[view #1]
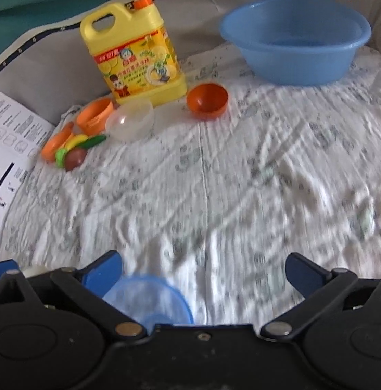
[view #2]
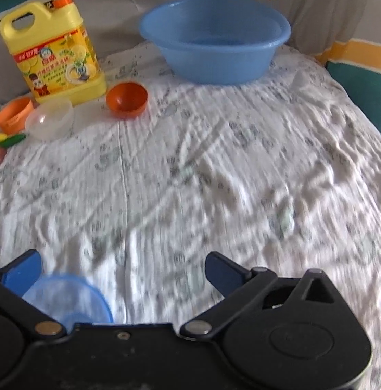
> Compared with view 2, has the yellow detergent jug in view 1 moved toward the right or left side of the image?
right
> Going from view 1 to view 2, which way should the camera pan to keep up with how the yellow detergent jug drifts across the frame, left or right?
left
